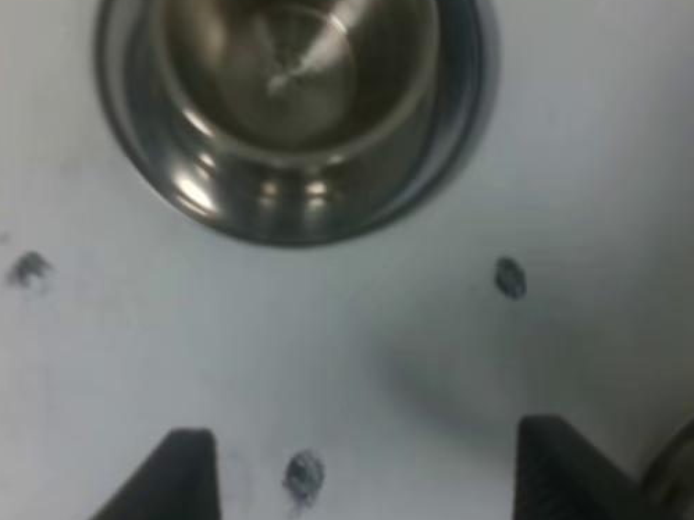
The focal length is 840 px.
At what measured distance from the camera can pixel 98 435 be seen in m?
0.200

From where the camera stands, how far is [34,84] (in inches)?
7.90

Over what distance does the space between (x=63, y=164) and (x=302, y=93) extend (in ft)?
0.196

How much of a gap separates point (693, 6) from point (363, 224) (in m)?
0.103

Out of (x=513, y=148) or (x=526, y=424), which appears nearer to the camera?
(x=526, y=424)

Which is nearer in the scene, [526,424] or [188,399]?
[526,424]

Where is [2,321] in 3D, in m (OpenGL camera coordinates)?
(-0.081, -0.014, -0.198)

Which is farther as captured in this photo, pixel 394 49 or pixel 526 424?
pixel 394 49

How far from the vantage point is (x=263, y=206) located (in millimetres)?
203

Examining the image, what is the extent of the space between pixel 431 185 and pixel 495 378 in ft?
0.166

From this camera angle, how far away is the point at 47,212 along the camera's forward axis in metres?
0.200

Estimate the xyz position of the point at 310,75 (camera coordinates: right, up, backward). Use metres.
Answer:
(-0.009, 0.045, -0.207)

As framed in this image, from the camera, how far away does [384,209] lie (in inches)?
8.25

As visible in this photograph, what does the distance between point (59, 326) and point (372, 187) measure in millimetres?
82

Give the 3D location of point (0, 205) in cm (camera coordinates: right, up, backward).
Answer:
(-8.1, 1.3, -19.9)

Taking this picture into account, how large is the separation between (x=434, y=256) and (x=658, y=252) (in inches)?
2.29

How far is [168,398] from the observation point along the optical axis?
20.2 centimetres

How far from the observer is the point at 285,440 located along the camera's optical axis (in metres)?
0.205

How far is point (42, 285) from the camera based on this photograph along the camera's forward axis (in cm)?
20.0

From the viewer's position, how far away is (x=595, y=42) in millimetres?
219

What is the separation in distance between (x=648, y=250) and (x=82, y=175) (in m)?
0.142
